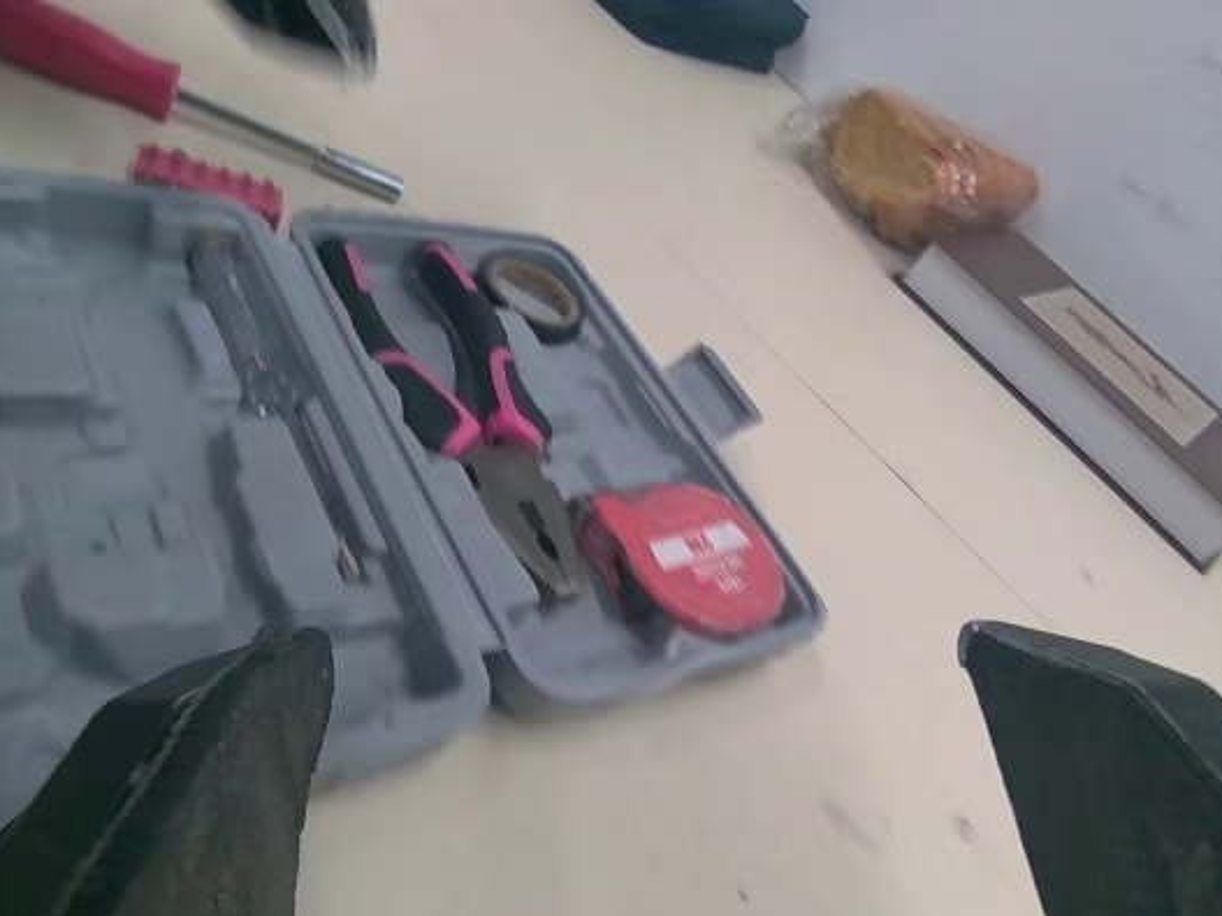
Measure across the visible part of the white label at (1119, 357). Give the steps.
Actual size ~ 13.3 cm
Edge pixels: (1046, 292), (1200, 429)
Apparent size = sqrt((1200 - 1046)**2 + (429 - 292)**2) = 206 px
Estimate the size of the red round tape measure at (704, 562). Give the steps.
Actual size ~ 6.1 cm
Edge pixels: (594, 562), (780, 562)
Apparent size = 780 - 594 = 186 px
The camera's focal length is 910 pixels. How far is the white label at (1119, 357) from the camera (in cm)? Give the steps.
Depth = focal length * actual size / apparent size = 910 * 13.3 / 206 = 58.8 cm
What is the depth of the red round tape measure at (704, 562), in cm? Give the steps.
Depth = focal length * actual size / apparent size = 910 * 6.1 / 186 = 29.8 cm
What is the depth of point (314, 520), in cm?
22.9
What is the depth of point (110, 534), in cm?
20.6
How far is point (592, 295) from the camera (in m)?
0.360
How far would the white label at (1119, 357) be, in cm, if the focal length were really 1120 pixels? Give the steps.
Depth = focal length * actual size / apparent size = 1120 * 13.3 / 206 = 72.3 cm
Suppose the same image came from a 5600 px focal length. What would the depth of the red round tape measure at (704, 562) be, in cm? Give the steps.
Depth = focal length * actual size / apparent size = 5600 * 6.1 / 186 = 183.7 cm
